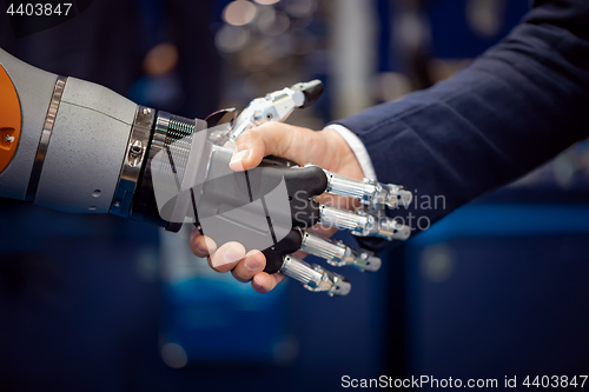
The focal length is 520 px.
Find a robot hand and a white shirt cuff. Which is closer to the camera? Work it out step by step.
Robot hand: at (297, 201), depth ≈ 41.8 cm
White shirt cuff: at (356, 150), depth ≈ 50.8 cm
Compare the depths: 41.8 < 50.8
Closer to the camera: robot hand
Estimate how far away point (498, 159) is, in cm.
54.2
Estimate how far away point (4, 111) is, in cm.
35.7
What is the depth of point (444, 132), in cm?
52.8
